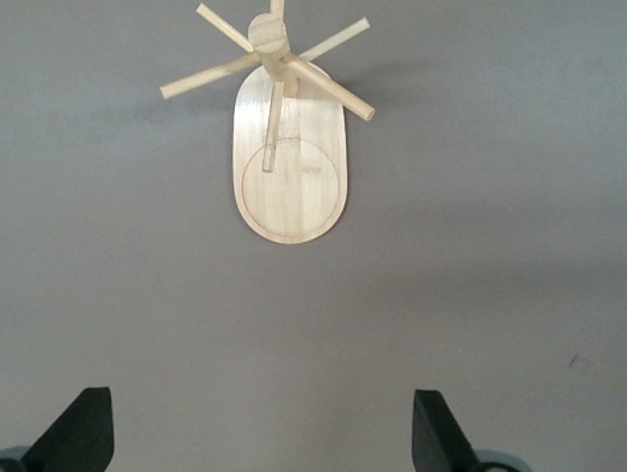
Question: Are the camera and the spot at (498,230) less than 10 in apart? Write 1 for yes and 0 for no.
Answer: 0

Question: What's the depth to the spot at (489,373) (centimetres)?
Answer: Roughly 67.4 cm.

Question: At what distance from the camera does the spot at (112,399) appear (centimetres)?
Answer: Depth: 68.0 cm.

